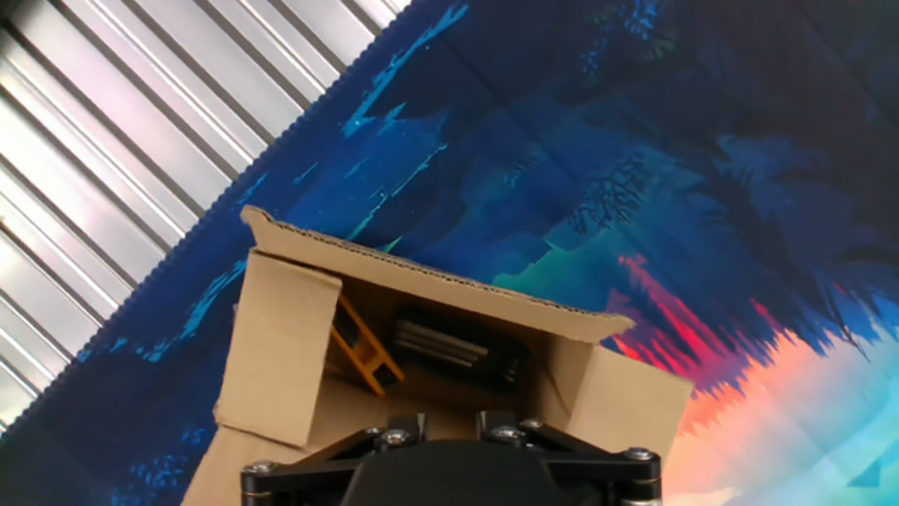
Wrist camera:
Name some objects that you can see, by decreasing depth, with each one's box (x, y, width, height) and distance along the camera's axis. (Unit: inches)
- black plastic object: [389, 309, 142, 83], 19.3 in
- cardboard box: [184, 208, 509, 298], 14.5 in

